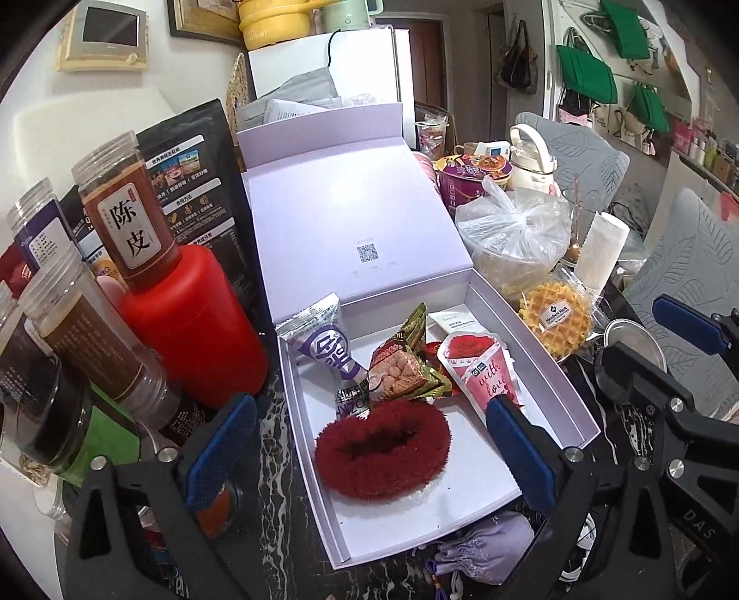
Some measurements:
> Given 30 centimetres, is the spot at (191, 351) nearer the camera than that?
Yes.
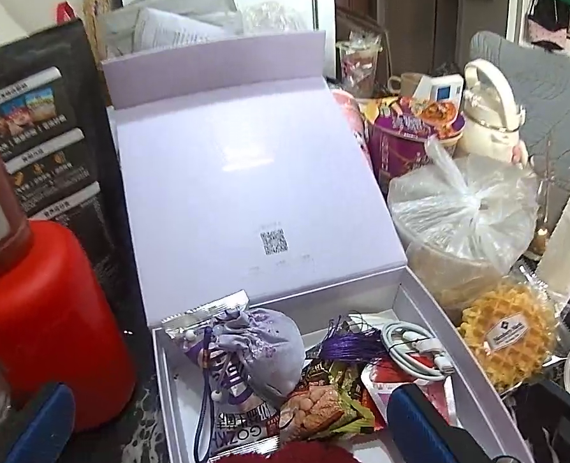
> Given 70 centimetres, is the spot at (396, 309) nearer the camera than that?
Yes.
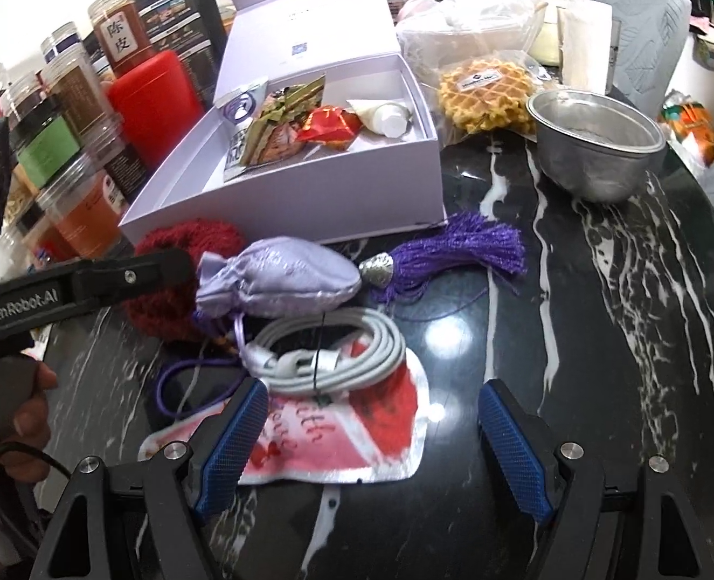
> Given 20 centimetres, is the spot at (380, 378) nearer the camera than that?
Yes.
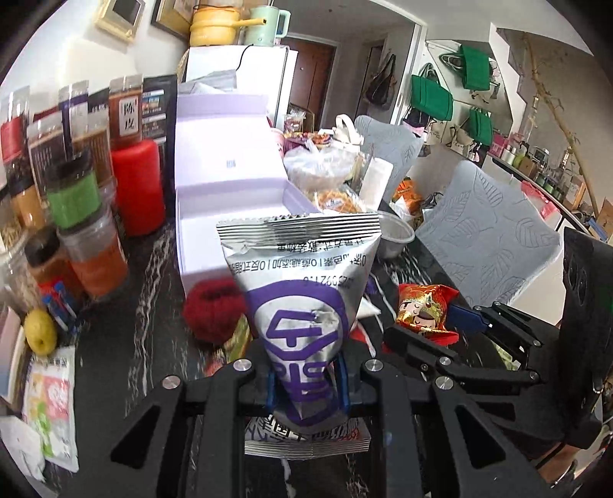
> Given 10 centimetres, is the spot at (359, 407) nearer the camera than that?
Yes.
